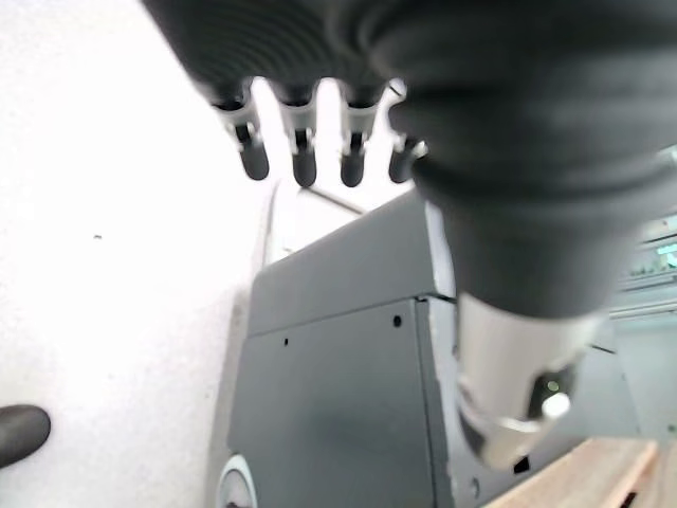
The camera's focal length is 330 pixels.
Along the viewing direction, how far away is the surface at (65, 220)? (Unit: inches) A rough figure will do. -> 20 in or so.
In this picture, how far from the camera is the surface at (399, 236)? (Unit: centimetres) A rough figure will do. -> It's about 35 cm away.
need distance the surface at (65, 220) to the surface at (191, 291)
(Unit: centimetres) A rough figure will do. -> roughly 21 cm
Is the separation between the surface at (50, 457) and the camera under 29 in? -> Yep
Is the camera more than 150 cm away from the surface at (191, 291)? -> Nope
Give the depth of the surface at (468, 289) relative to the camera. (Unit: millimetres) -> About 73 mm.
